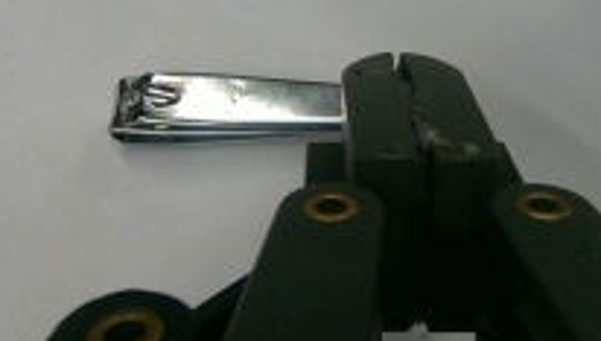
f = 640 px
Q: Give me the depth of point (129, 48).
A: ~0.139 m
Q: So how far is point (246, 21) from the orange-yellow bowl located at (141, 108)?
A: no orange-yellow bowl in this image
